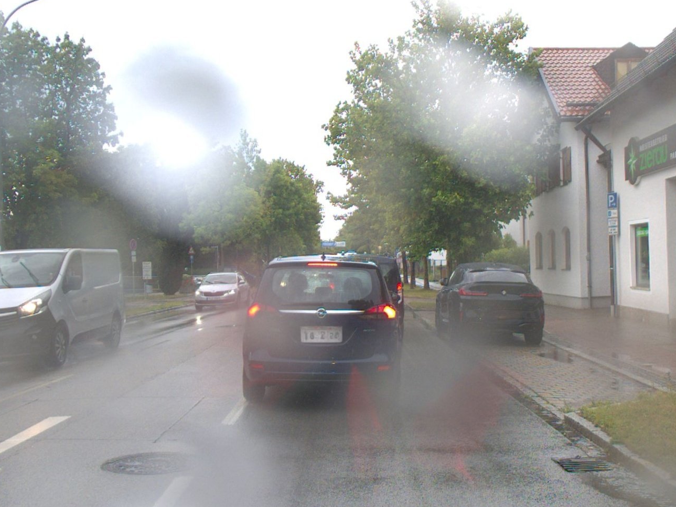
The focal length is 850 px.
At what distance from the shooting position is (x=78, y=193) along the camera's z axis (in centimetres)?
3195

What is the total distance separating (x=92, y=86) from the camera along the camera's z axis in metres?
33.4

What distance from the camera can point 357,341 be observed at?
29.4ft

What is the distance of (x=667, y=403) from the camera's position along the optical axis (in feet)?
29.1

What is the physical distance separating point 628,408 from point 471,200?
20.6m

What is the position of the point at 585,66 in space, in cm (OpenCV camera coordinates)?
(289, -208, 984)

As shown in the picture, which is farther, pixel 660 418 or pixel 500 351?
pixel 500 351

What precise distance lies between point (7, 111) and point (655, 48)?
27821 mm

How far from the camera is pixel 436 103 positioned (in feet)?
106

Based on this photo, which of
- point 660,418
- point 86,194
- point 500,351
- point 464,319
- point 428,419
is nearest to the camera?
point 660,418

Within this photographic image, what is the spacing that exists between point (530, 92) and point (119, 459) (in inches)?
1030

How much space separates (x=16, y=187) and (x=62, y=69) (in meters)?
5.81

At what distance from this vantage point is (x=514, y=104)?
30865 millimetres

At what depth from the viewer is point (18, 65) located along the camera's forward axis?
104 ft

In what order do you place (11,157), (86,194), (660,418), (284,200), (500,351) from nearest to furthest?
(660,418) → (500,351) → (11,157) → (86,194) → (284,200)

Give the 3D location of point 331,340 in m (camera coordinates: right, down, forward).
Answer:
(-0.06, 0.87, 8.92)

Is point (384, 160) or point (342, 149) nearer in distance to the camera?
point (384, 160)

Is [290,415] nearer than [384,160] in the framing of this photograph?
Yes

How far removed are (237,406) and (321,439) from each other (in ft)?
5.17

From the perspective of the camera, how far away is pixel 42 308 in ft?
46.7

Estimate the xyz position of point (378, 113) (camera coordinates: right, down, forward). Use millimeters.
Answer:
(1427, -4695, 29785)

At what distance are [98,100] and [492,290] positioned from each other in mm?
22189

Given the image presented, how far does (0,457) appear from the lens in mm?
7005
